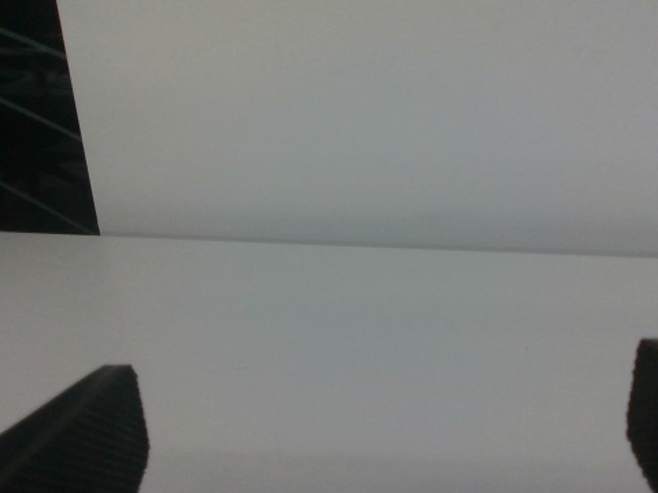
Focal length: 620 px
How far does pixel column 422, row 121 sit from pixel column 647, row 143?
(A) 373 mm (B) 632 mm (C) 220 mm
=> C
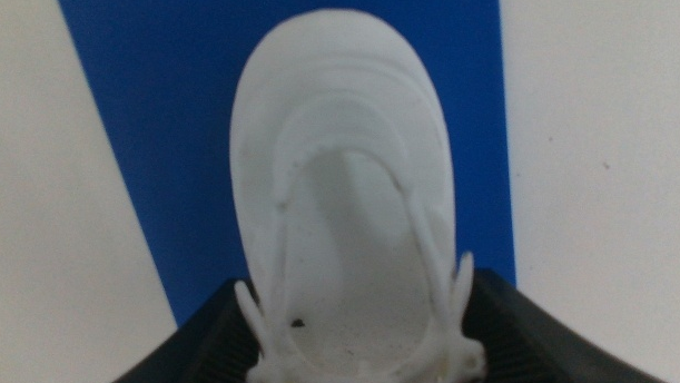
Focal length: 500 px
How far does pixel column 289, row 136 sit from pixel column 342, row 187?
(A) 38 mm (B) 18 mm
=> B
